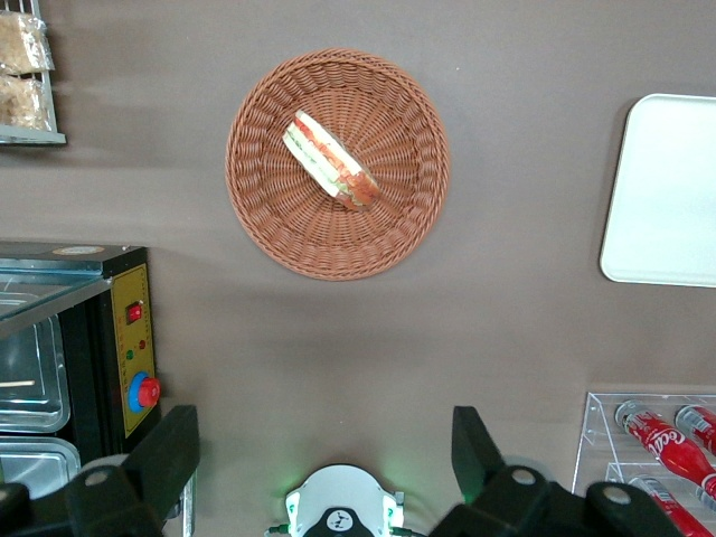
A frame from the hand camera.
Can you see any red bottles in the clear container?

Yes, there are.

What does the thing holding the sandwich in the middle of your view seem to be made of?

Woven wicker

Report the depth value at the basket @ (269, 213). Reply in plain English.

It's 61.5 centimeters away.

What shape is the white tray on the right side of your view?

It's a rectangle with rounded corners.

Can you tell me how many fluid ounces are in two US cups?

16 fluid ounces

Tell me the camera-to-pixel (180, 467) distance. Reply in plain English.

I'd say 13.4 centimeters.

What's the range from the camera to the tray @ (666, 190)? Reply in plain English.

Approximately 62.1 centimeters.

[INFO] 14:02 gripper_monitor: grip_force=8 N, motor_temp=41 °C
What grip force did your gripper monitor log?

The logged grip force was 8 N.

